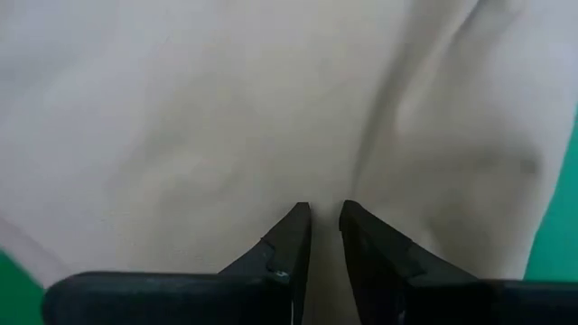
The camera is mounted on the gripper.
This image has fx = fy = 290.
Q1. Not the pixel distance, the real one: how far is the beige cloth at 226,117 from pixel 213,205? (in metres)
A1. Just about 0.035 metres.

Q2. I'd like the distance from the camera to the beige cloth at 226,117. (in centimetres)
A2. It's roughly 11.7 centimetres from the lens.

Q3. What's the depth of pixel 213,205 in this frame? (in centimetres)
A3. 11.6 centimetres.

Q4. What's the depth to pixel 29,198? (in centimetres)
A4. Around 11.9 centimetres.

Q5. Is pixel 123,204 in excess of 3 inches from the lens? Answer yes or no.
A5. Yes.

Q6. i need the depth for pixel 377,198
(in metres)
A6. It's 0.108 metres away.

